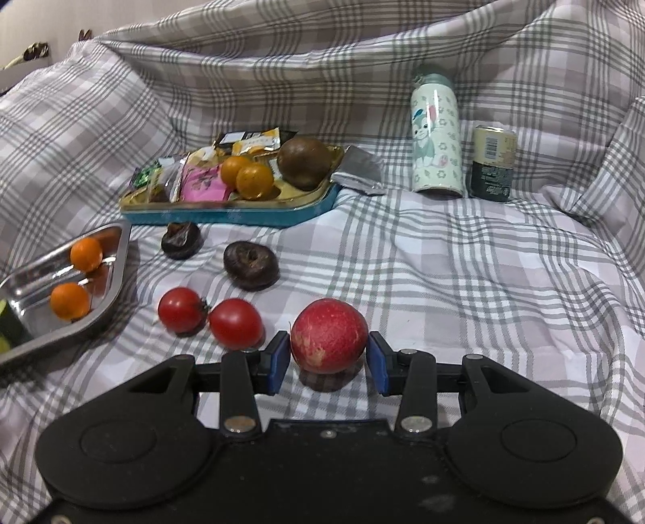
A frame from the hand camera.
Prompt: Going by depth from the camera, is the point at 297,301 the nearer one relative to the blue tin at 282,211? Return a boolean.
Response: true

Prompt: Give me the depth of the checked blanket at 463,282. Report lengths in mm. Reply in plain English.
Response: The scene depth at the checked blanket at 463,282 is 223mm.

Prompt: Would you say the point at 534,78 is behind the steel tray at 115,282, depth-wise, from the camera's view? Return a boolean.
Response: true

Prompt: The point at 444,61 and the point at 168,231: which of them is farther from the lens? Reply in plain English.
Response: Between the point at 168,231 and the point at 444,61, the one that lies farther from the camera is the point at 444,61.

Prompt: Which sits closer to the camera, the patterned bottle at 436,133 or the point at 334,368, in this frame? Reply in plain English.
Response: Between the patterned bottle at 436,133 and the point at 334,368, the lens is nearest to the point at 334,368.

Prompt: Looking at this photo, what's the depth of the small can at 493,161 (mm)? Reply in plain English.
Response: From where the picture was taken, the small can at 493,161 is about 313mm away.

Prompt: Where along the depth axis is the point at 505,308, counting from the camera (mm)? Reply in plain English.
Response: In camera coordinates, the point at 505,308 has a depth of 195mm.

